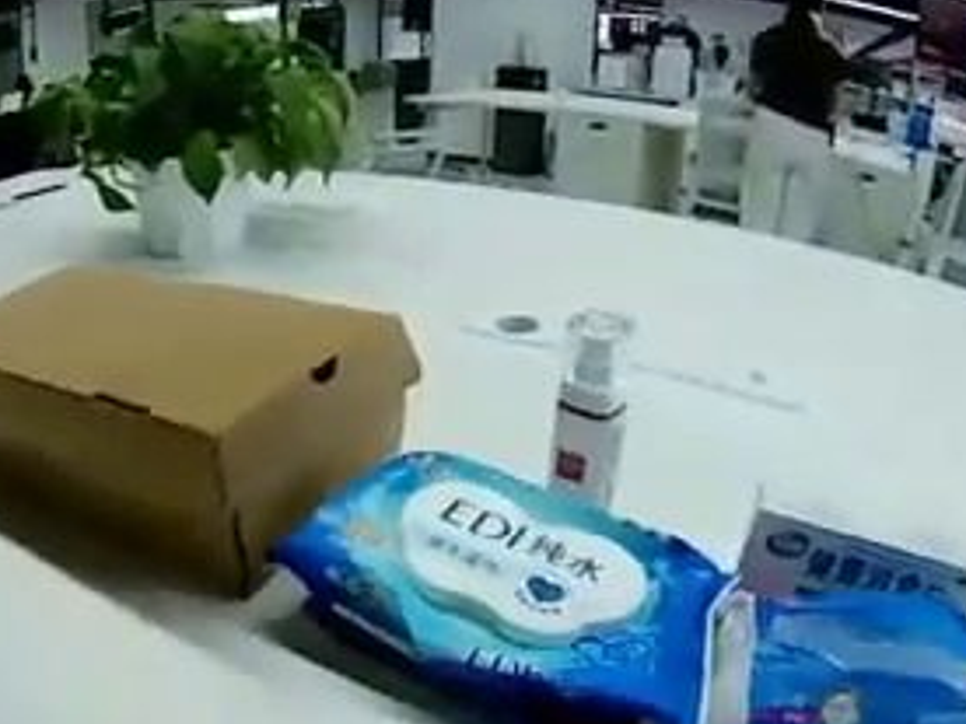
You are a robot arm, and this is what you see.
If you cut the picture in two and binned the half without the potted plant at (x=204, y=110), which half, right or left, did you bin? right
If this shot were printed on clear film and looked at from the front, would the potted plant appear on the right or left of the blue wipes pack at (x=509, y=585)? left
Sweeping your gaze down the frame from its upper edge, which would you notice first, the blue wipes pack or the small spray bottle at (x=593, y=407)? the small spray bottle
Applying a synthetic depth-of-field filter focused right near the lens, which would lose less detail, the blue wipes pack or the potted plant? the blue wipes pack
